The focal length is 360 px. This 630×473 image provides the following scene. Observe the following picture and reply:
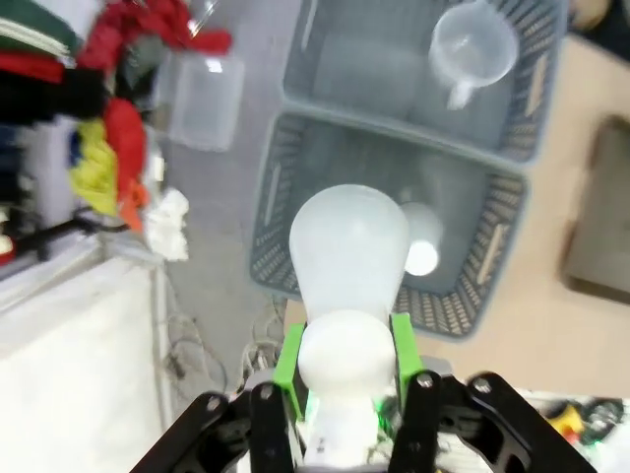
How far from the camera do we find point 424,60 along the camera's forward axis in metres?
0.442

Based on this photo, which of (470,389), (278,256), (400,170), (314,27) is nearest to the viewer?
(470,389)

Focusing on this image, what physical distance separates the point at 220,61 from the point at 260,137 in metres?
0.385

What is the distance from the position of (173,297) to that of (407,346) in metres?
1.760

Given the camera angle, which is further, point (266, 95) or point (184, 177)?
point (184, 177)

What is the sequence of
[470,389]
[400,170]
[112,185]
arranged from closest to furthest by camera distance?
[470,389] → [400,170] → [112,185]

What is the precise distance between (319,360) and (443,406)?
0.149ft

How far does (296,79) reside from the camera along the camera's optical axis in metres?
0.414

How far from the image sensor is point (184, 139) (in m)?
1.455

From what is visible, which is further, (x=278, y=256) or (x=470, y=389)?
(x=278, y=256)

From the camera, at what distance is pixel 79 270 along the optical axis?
1.511m

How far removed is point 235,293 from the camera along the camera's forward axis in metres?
1.602

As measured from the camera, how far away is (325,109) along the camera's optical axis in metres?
0.371

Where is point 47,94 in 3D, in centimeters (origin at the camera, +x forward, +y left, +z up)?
(83.9, 86.7, 47.5)

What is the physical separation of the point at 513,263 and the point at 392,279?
0.422 metres

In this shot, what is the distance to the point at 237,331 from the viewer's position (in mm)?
1655

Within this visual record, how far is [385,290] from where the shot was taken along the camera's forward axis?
164mm

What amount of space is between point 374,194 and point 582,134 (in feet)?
1.451

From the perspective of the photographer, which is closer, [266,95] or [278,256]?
[278,256]

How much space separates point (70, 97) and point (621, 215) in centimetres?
153.9

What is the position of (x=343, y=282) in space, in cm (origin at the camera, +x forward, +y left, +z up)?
(15.8, -1.1, -1.8)

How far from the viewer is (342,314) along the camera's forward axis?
125 millimetres

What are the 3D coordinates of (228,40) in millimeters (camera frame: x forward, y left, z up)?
(1295, 372, 838)
